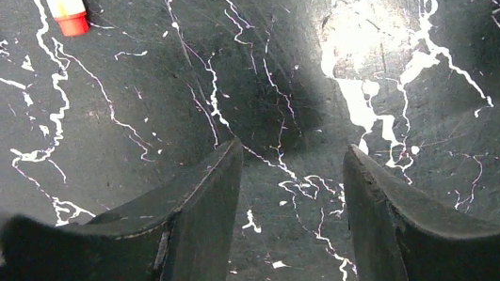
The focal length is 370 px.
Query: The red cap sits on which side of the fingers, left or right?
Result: left
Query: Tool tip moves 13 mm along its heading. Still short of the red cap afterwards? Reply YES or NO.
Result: YES
